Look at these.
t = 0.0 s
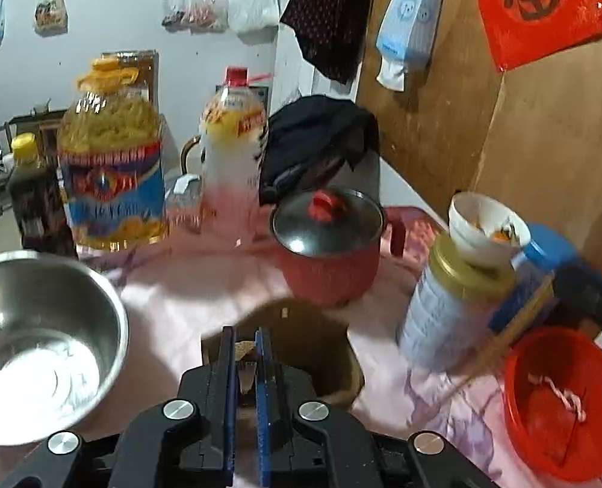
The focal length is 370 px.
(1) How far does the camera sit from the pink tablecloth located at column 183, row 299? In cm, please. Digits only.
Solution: 54.5
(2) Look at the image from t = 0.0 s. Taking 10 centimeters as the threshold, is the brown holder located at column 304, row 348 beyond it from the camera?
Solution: Yes
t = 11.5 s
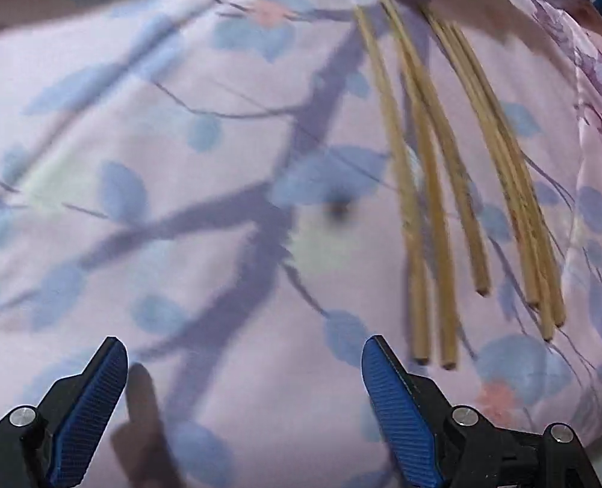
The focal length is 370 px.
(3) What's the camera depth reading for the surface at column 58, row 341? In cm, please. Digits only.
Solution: 11.4
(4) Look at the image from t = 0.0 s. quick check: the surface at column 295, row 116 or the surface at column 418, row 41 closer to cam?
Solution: surface at column 418, row 41
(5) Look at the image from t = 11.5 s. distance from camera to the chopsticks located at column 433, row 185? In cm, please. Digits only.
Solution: 17.1
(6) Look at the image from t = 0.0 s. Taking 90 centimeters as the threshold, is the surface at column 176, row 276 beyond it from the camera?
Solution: No
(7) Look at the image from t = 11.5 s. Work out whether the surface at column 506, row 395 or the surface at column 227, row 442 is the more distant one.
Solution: surface at column 506, row 395
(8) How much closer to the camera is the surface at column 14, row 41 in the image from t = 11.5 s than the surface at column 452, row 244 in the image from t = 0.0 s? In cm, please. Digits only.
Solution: 32.6
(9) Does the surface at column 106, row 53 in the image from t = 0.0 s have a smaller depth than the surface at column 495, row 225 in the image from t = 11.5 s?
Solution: No
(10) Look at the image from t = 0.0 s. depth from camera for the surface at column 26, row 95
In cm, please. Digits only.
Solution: 186.7
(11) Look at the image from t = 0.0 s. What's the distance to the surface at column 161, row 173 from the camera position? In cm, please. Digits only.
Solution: 54.0
